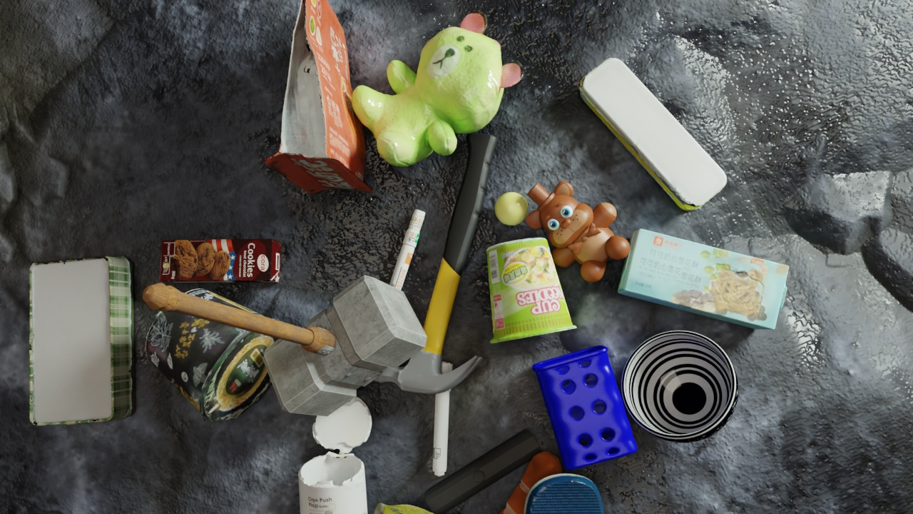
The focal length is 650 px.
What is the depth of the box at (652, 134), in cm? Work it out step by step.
Edge pixels: (592, 69), (710, 199)
Real span ~ 21.0 cm
Span in pixels = sqrt((710 - 592)**2 + (199 - 69)**2) = 176 px
Distance = focal length * real span / span in pixels = 650 * 21.0 / 176 = 77.6 cm
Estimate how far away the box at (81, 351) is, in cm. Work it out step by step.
Edge pixels: (81, 259), (81, 423)
Real span ~ 20.4 cm
Span in pixels = 423 - 259 = 164 px
Distance = focal length * real span / span in pixels = 650 * 20.4 / 164 = 80.9 cm
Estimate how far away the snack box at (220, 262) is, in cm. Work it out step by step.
Edge pixels: (161, 260), (280, 260)
Real span ~ 15.0 cm
Span in pixels = 280 - 161 = 119 px
Distance = focal length * real span / span in pixels = 650 * 15.0 / 119 = 81.9 cm
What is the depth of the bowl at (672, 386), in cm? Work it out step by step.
Edge pixels: (621, 386), (738, 386)
Real span ~ 12.9 cm
Span in pixels = 738 - 621 = 117 px
Distance = focal length * real span / span in pixels = 650 * 12.9 / 117 = 71.7 cm
